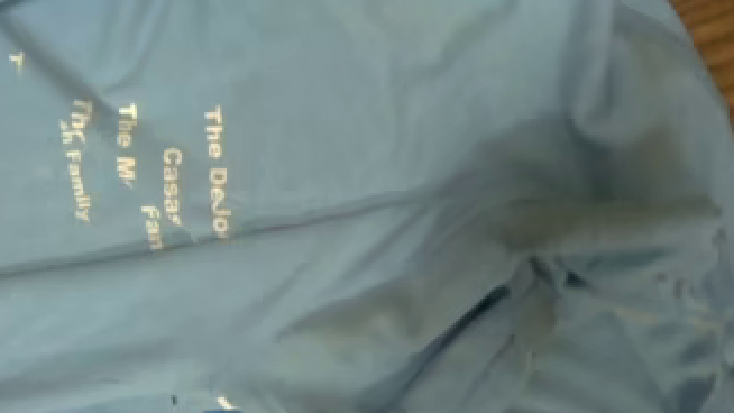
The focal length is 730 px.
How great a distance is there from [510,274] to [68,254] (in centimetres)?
20.2

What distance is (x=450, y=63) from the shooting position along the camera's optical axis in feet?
0.972

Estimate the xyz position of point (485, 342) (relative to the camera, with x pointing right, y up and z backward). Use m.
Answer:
(0.050, -0.058, -0.310)

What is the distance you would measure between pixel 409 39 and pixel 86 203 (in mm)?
163

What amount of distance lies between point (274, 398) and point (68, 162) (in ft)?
0.471

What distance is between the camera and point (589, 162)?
293 mm

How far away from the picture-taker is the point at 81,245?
1.091 feet

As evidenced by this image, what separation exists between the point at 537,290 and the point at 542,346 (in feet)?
0.079

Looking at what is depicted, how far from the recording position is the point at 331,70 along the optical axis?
304 mm

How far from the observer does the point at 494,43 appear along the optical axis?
0.293 m

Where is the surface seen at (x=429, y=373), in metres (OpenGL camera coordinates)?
(0.027, -0.073, -0.315)

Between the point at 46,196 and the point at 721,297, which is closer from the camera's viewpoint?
the point at 721,297

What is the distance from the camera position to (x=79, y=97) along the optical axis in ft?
1.057

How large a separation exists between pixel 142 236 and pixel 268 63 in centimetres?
9.7

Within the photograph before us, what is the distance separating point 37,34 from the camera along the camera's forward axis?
1.053 feet

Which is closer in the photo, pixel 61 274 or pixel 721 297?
pixel 721 297

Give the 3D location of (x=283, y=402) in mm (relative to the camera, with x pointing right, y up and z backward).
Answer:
(-38, -90, -328)

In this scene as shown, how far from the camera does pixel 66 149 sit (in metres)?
0.327

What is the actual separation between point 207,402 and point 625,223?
0.200 m

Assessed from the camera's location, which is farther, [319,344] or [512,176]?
[319,344]

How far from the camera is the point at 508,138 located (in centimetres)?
29.7
